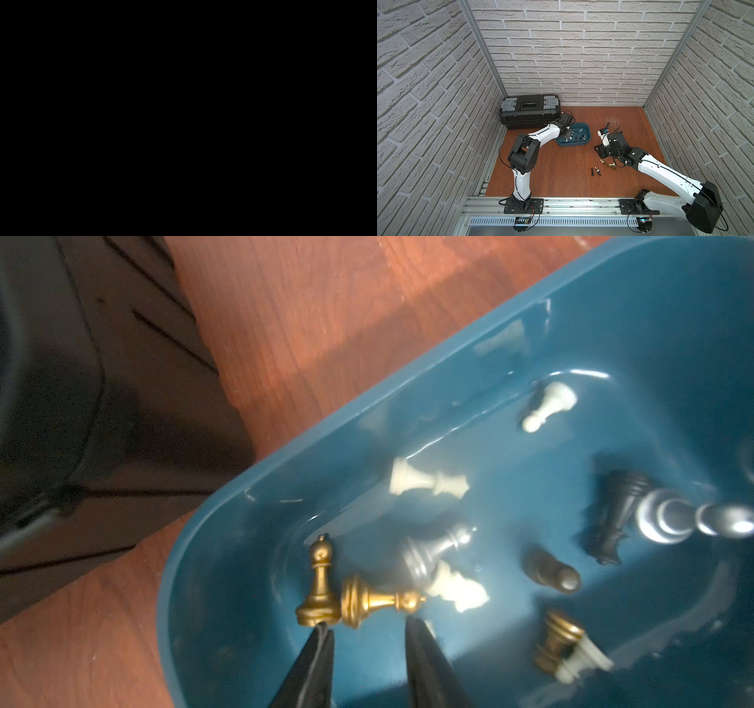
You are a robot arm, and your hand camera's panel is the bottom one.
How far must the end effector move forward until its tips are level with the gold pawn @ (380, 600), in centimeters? about 3.3 centimeters
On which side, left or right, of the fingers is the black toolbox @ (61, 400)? left
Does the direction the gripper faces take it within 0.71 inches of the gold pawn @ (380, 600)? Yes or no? no
